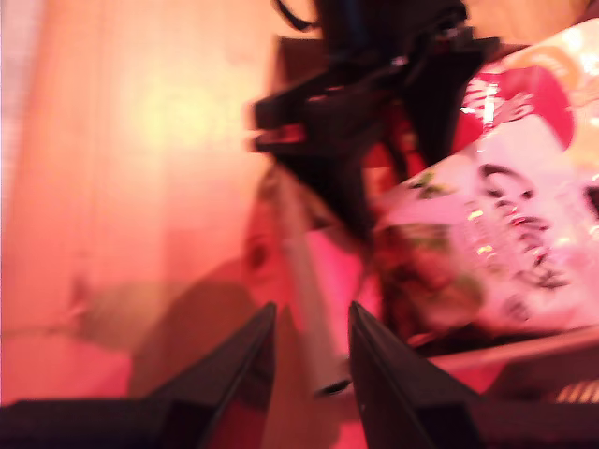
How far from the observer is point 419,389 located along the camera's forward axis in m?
0.082

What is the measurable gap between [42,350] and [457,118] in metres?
0.251

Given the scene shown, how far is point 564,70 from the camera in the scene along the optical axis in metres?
0.265

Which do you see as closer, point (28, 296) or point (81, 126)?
point (28, 296)

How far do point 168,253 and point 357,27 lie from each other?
0.509ft

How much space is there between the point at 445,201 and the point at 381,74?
8.1cm

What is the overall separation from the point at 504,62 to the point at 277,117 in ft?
0.600

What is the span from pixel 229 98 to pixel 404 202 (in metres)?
0.147

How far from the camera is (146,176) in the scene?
0.854 feet

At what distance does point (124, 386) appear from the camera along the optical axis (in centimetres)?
21.0

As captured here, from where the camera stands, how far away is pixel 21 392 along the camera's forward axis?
19.9 centimetres

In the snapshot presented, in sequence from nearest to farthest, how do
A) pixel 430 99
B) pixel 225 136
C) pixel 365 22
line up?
pixel 365 22 → pixel 430 99 → pixel 225 136

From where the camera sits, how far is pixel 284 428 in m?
0.218

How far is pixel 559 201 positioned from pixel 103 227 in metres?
0.254

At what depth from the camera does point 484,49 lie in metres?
0.221

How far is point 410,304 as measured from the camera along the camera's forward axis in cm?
23.0

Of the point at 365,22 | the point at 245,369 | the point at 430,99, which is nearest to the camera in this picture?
the point at 245,369

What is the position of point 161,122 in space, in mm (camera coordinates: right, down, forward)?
(-95, -69, 279)

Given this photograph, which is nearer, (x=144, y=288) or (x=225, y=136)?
(x=144, y=288)

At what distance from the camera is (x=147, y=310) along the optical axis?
227mm

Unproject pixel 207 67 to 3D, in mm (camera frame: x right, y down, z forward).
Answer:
(-71, -115, 307)

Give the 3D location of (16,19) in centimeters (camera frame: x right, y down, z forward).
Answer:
(-19.8, -14.2, 28.8)
